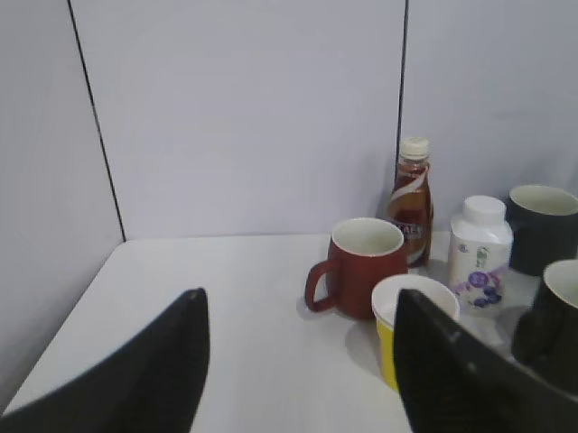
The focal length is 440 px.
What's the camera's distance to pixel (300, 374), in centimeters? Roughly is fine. ~42cm
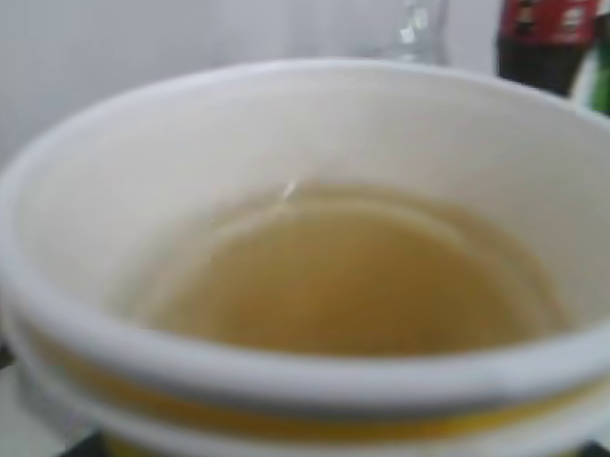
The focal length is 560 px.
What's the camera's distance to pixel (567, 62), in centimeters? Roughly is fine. ~30cm
